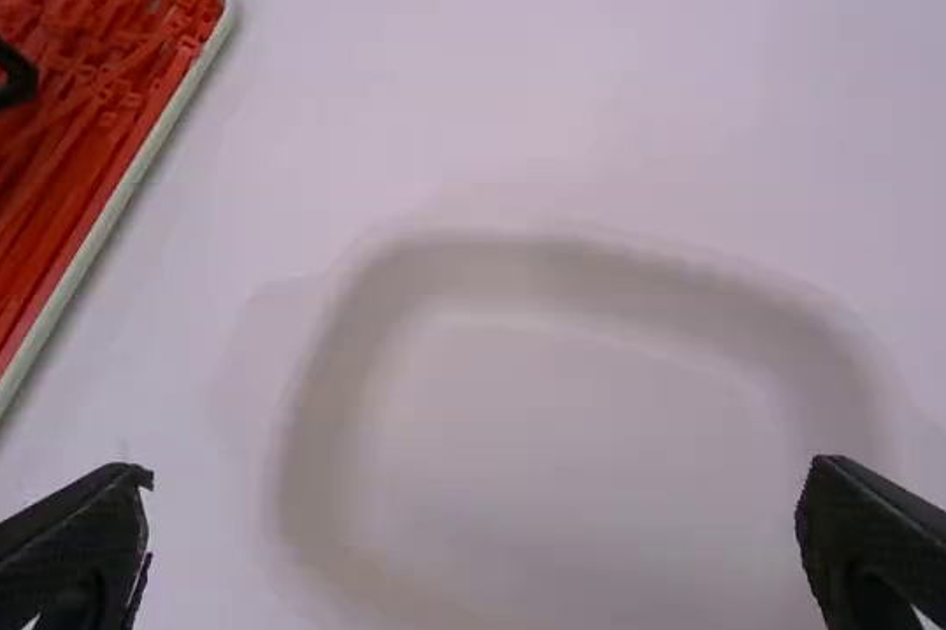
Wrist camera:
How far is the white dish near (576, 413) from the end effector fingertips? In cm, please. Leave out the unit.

16.3

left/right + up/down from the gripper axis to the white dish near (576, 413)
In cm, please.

right: 3.7; down: 9.2

